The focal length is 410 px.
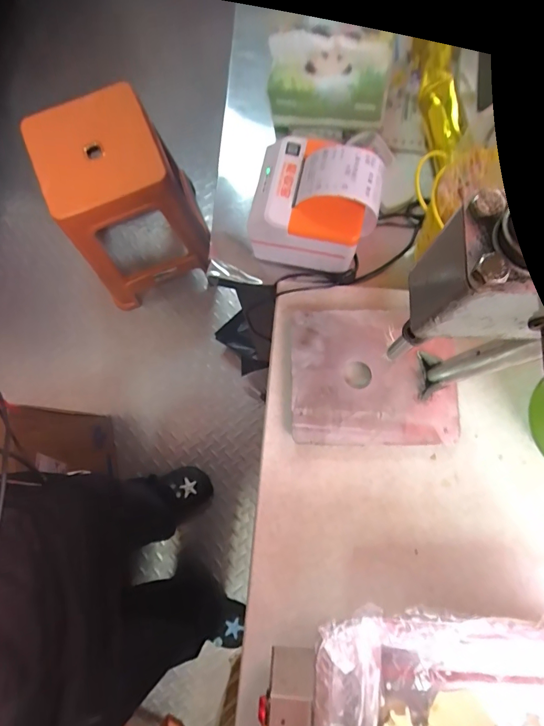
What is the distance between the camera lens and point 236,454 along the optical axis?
121.4 cm

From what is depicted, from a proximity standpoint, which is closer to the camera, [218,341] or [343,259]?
[343,259]

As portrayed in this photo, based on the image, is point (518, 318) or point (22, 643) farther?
point (22, 643)

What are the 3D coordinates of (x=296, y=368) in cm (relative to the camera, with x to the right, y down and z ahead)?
(2.7, 0.6, 44.5)

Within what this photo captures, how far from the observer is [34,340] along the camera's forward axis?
1.32m

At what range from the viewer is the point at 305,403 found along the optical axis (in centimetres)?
44.2

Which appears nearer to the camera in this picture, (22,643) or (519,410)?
(22,643)

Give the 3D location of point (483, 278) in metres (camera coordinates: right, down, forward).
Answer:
(0.066, -0.026, 0.128)

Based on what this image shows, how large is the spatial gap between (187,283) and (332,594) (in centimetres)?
104.6

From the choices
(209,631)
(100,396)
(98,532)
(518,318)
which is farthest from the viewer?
(100,396)

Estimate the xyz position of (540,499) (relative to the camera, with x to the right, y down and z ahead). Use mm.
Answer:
(286, 146, 436)

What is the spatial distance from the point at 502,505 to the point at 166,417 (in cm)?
100.1

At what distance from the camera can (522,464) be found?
1.447 feet

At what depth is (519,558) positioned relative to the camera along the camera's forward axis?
1.402 feet

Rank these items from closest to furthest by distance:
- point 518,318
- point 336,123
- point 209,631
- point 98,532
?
point 518,318 < point 336,123 < point 98,532 < point 209,631

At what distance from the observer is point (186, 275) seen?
1.26m

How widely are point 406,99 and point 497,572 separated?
23.02 inches

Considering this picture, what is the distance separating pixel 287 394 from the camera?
1.516 ft

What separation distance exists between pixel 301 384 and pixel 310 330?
2.41 inches

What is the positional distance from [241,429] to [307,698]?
916 millimetres

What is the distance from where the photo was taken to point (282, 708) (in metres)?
0.33

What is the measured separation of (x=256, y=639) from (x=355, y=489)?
0.18 meters

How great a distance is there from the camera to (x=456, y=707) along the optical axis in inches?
12.42
